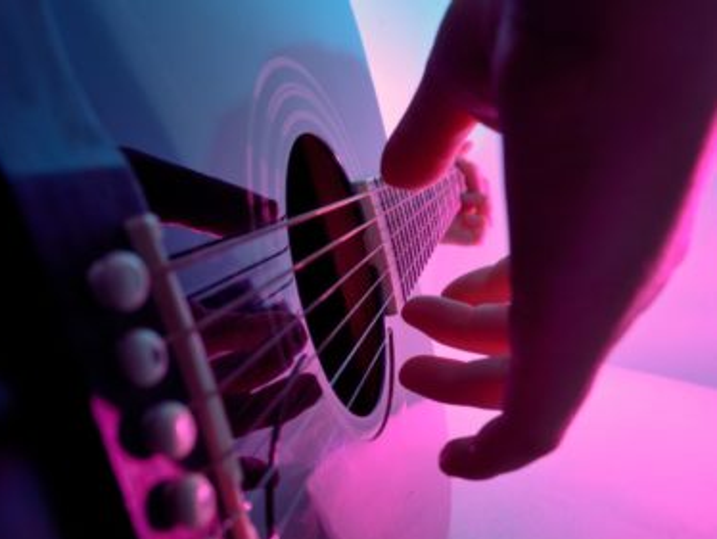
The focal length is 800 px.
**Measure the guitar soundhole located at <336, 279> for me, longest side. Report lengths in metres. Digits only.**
0.098

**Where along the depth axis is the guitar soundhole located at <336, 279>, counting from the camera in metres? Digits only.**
0.275

